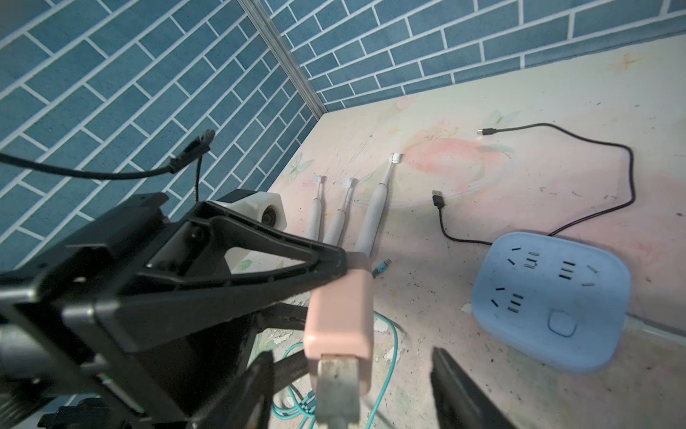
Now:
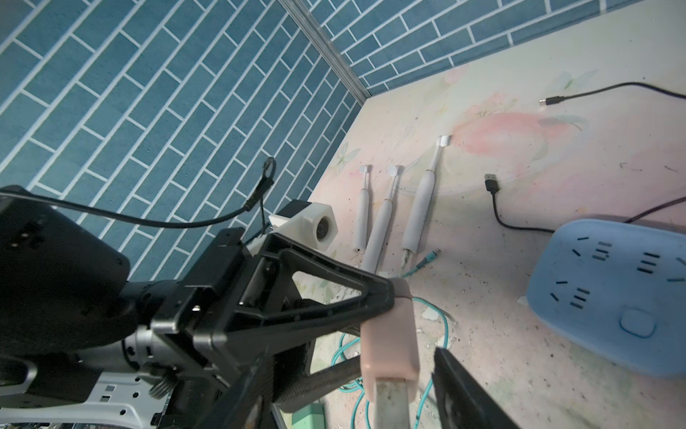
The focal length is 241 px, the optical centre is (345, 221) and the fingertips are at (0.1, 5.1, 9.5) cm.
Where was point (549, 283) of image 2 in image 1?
[489, 290]
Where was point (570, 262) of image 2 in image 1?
[507, 271]
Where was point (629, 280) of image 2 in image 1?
[553, 285]
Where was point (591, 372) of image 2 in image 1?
[526, 374]
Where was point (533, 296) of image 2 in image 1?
[476, 303]
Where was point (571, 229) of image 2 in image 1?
[506, 241]
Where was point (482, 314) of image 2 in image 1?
[430, 323]
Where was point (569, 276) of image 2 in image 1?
[506, 283]
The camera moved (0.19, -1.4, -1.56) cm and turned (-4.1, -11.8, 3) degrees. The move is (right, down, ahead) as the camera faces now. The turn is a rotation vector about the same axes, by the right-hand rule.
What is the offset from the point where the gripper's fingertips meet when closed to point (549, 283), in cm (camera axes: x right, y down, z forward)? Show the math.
Same point in image 1: (489, 290)
Lens distortion: small
Corrected for the turn = (489, 290) rotated by (4.1, 11.8, -3) degrees = (567, 271)
Shift in x = 567 - 549 = 18 px
Pixels from centre = 567 - 345 = 222 px
Depth = (focal length * move right - pixels from centre * move ahead) / shift = (241 * 0.19 - 222 * (-1.56)) / 18 = (45.79 - (-346.32)) / 18 = 392.11 / 18 = 21.8 cm
Right of the camera ~ 18.4 cm
Down from the camera ~ 5.1 cm
From the fingertips = (right, down, depth) - fingertips = (18.4, 5.1, 21.8) - (0.1, 5.1, 9.5) = (18.3, 0.0, 12.3) cm
Between the fingers? no
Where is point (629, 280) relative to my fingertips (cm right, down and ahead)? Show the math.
Same point in image 1: (553, 285)
Lens distortion: small
Corrected for the turn = (553, 285) rotated by (4.1, 11.8, -3) degrees = (659, 265)
Shift in x = 659 - 629 = 30 px
Pixels from centre = 659 - 345 = 314 px
Depth = (focal length * move right - pixels from centre * move ahead) / shift = (241 * 0.19 - 314 * (-1.56)) / 30 = (45.79 - (-489.84)) / 30 = 535.63 / 30 = 17.9 cm
Right of the camera ~ 21.1 cm
Down from the camera ~ 4.0 cm
From the fingertips = (right, down, depth) - fingertips = (21.1, 4.0, 17.9) - (0.1, 5.1, 9.5) = (21.0, -1.1, 8.4) cm
Between the fingers? no
